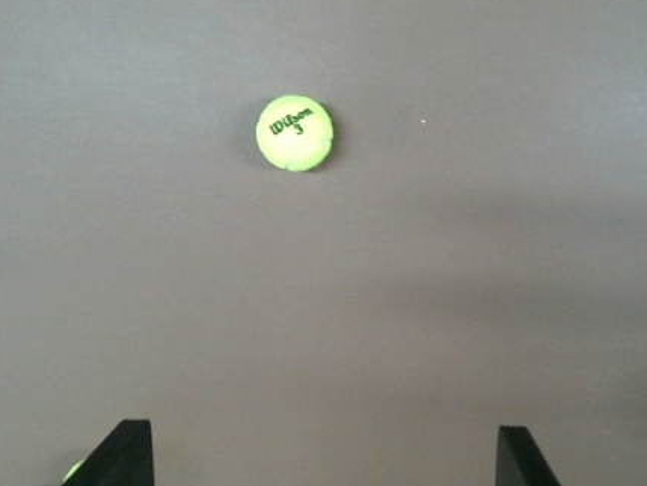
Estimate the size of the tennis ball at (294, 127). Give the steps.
True size ≈ 6.6 cm
Opposite edges: (294, 95), (294, 171)
Size in pixels = 171 - 95 = 76 px
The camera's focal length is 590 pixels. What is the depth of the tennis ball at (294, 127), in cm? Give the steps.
Distance = focal length · true size / size in pixels = 590 · 6.6 / 76 = 51.2 cm
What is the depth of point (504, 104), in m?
0.56
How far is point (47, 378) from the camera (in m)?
0.61
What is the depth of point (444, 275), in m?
0.59
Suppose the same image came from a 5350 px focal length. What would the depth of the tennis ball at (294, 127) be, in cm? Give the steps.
Distance = focal length · true size / size in pixels = 5350 · 6.6 / 76 = 464.6 cm
